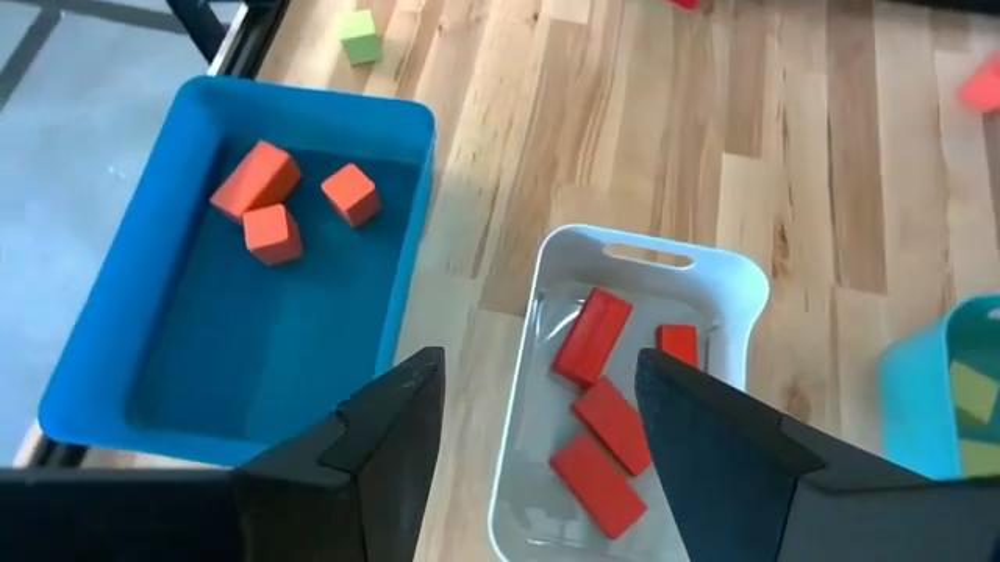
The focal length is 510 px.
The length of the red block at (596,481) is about 6.0 centimetres.
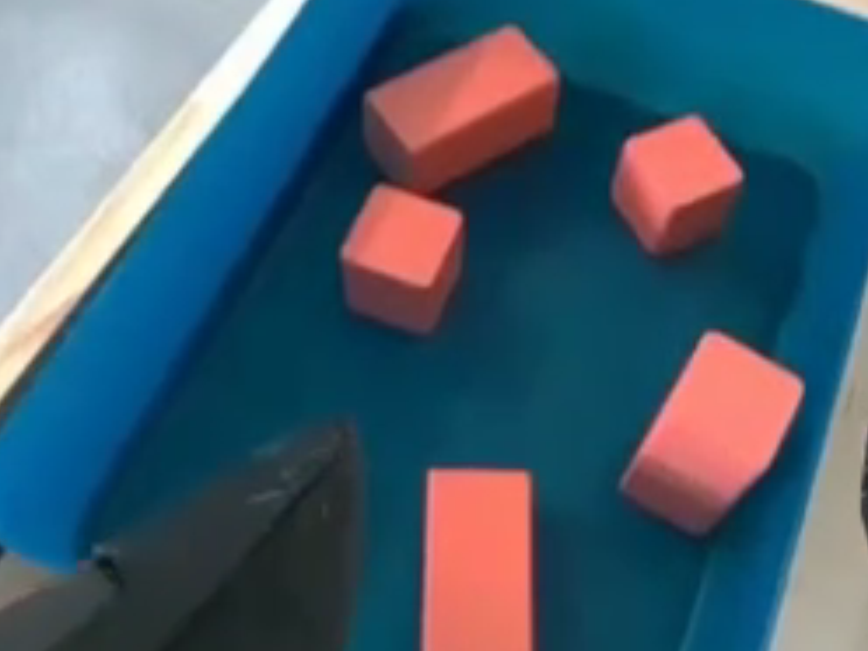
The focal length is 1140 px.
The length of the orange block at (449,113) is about 6.7 centimetres.
